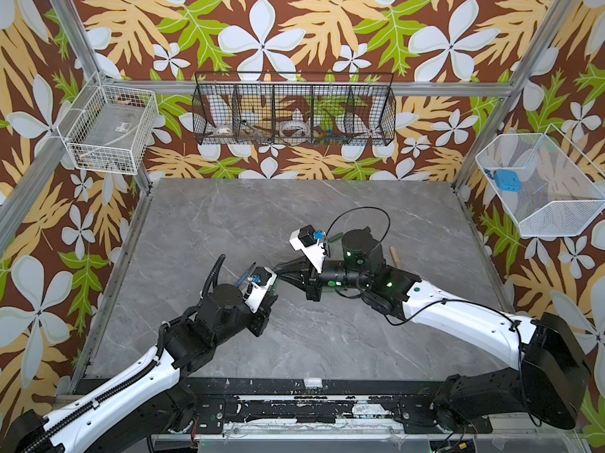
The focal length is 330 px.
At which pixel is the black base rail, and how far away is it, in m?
(277, 406), 0.770 m
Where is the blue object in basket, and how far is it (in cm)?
(507, 180), 87.4 cm
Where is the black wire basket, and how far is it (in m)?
(251, 108), 1.015 m
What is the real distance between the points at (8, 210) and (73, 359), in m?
0.46
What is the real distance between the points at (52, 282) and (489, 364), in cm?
109.0
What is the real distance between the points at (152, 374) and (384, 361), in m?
0.58
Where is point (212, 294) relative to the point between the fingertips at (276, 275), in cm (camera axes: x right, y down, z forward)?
-11.1, 1.2, -12.6
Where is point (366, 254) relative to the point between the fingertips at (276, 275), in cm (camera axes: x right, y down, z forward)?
16.2, -6.1, -13.9
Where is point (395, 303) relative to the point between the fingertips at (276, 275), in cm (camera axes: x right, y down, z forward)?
21.1, 2.4, -14.3
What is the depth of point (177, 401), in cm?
64.6
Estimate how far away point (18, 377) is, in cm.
66.8
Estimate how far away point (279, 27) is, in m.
0.84
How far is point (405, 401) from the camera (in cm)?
76.9
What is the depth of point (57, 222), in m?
0.78
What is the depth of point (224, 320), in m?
0.59
